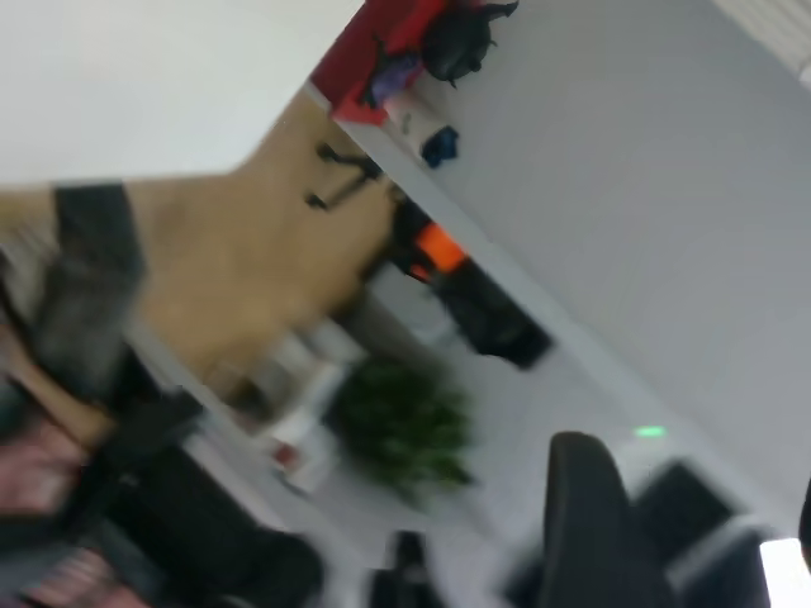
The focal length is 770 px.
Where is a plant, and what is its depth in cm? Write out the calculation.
Location: (403, 424)
Opposite edges: (366, 361), (445, 488)
Apparent span = √((445 - 366)² + (488 - 361)²) = 150 px
Physical span ≈ 85.1 cm
Distance from the camera = focal length · physical span / apparent span = 770 · 85.1 / 150 = 436.8 cm
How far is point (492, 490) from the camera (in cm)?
435.5
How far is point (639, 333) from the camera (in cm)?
144.8
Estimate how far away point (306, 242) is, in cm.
354.7
